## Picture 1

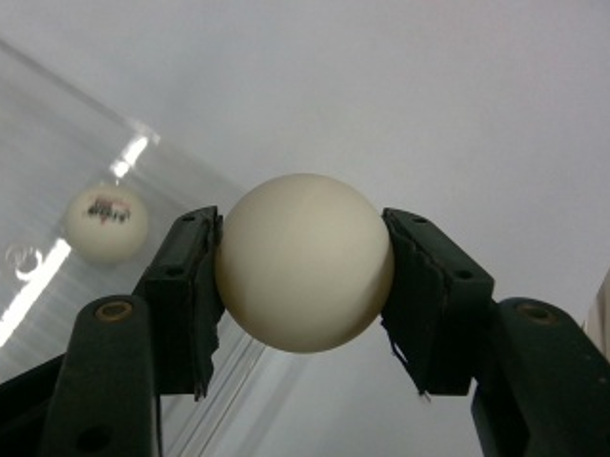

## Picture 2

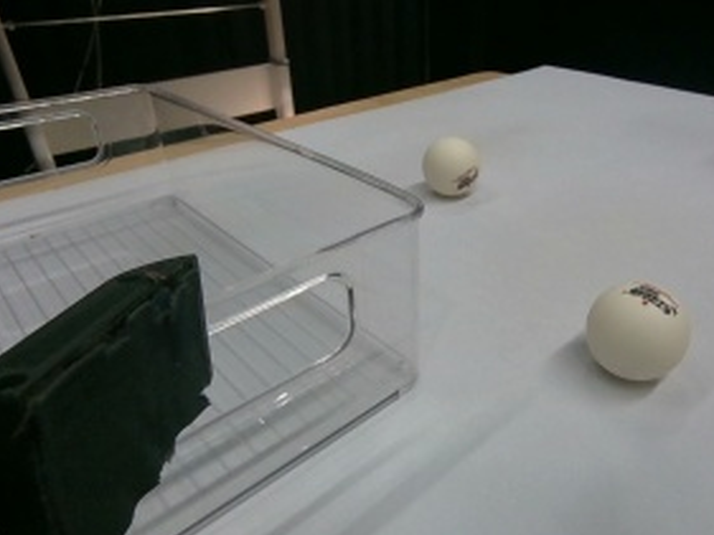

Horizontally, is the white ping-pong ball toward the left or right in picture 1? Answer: left
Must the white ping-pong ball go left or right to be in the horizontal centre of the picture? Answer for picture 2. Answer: left
